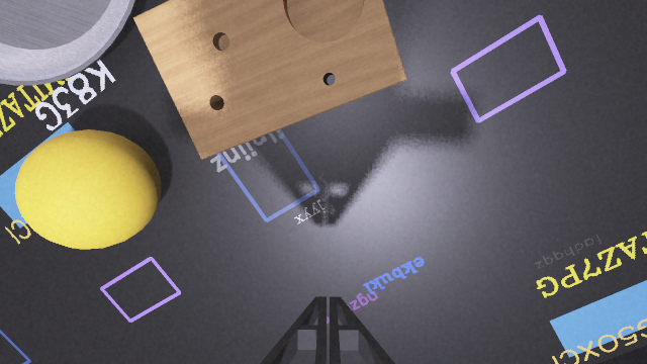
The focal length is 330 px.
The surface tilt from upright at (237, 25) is 90°.
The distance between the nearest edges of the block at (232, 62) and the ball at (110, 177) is 26 mm.
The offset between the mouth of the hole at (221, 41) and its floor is 6 mm.
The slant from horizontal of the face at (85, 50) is 25°.
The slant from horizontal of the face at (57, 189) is 23°.
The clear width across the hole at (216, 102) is 7 mm.
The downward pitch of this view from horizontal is 73°.
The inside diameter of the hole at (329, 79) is 5 mm.
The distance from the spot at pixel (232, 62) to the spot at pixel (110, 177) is 71 mm.
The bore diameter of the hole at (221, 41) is 7 mm.
